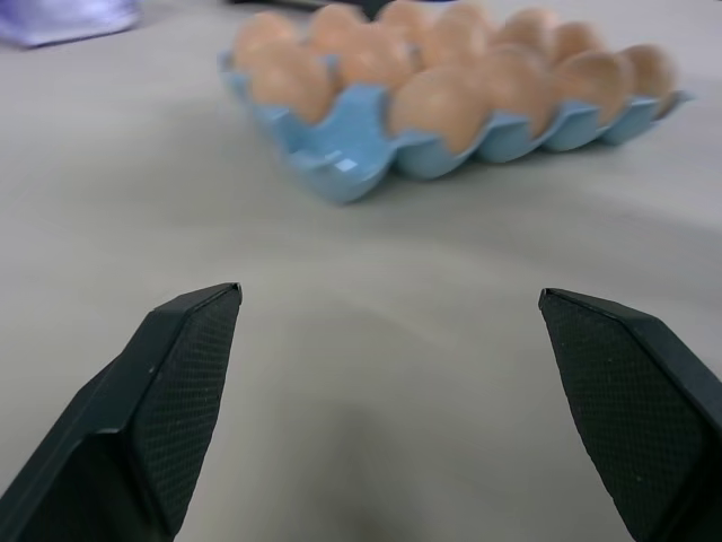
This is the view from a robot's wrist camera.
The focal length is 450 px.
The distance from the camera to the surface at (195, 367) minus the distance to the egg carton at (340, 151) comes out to -5.0 inches.
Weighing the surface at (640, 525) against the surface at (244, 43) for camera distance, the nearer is the surface at (640, 525).
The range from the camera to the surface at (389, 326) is 5.6 inches.
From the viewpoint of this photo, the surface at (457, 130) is 7.6 inches away.
